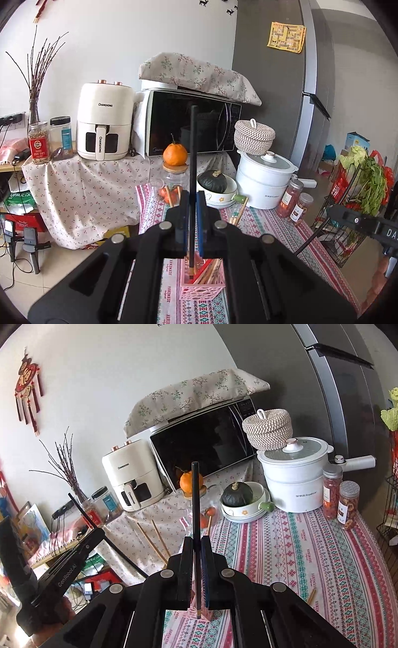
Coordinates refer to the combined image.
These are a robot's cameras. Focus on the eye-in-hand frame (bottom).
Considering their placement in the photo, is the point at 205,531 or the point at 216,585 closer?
the point at 216,585

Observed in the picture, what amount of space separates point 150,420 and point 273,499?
19.22 inches

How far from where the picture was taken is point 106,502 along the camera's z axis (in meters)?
0.691

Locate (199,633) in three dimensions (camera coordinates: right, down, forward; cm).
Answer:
(0.2, 30.1, 24.3)

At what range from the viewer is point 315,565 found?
0.903 ft

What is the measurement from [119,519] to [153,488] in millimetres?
221

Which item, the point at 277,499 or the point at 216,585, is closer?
the point at 216,585

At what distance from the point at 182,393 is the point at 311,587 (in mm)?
687

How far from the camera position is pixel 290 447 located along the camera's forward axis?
43.0 cm

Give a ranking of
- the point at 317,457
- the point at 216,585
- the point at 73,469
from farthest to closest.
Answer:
the point at 73,469
the point at 317,457
the point at 216,585

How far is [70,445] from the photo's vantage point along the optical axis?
78.0 centimetres

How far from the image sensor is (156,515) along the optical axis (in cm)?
72.3

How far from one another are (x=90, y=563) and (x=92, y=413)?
0.887m

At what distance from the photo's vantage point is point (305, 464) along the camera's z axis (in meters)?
0.350

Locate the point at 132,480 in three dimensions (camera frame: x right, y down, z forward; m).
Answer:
(-0.281, -0.028, 0.667)

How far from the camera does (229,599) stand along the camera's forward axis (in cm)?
6.1

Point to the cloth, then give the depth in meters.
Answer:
[291, 561], 0.320 meters

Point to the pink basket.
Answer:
(207, 614)

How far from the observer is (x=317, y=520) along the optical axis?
0.381 metres
